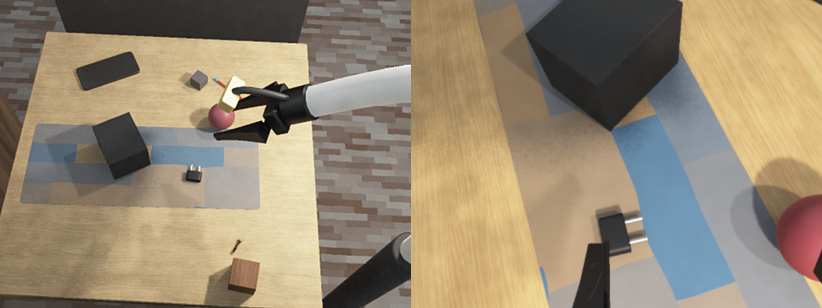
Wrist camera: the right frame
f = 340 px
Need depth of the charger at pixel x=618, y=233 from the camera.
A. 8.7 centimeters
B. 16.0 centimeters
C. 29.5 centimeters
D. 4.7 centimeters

C

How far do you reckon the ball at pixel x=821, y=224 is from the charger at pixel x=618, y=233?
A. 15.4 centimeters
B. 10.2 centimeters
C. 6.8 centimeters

A

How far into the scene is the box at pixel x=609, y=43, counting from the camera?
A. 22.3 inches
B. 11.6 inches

B

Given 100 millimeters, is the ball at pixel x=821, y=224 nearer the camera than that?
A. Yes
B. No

B

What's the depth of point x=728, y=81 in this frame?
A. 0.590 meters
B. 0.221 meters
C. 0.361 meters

C

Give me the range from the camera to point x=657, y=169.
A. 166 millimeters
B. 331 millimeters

B

